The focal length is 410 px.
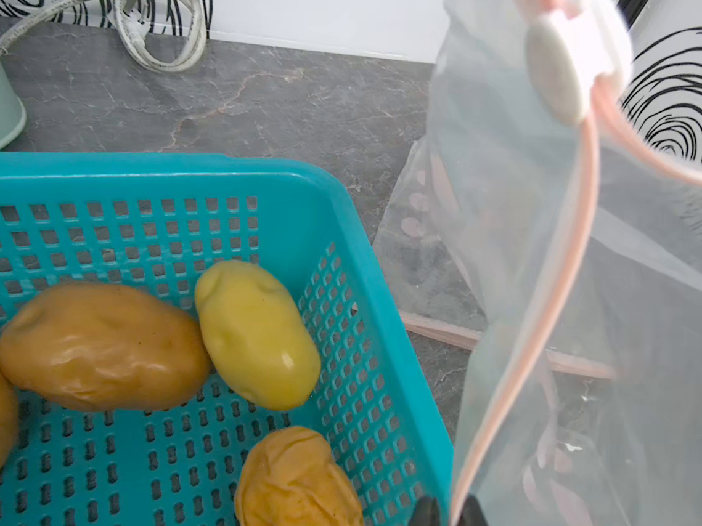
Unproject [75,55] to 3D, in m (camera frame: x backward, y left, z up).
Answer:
(-0.450, 0.239, 0.175)

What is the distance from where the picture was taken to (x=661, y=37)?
59.9 cm

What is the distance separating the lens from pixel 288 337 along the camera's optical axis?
0.808 feet

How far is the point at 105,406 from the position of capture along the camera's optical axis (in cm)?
24.0

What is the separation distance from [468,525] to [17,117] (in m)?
0.401

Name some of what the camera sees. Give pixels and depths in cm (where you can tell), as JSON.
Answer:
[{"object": "white slider", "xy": [575, 55]}, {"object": "clear zipper bag", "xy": [655, 328]}, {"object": "basket", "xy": [47, 174], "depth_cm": 23.0}]

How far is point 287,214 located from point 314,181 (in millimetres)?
27

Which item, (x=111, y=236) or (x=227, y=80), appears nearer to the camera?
(x=111, y=236)

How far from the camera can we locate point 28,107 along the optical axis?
40.0cm

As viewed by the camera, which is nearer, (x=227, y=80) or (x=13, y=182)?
(x=13, y=182)

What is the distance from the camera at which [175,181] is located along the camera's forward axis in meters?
0.249

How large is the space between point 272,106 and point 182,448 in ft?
1.084

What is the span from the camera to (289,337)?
0.809 ft

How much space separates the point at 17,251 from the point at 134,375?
81mm

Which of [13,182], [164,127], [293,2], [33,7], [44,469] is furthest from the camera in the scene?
[293,2]

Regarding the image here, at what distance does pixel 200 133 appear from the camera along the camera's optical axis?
1.399ft

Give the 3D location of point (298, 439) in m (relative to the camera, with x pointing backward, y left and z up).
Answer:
(-0.224, 0.025, -0.087)

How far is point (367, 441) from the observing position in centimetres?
22.5
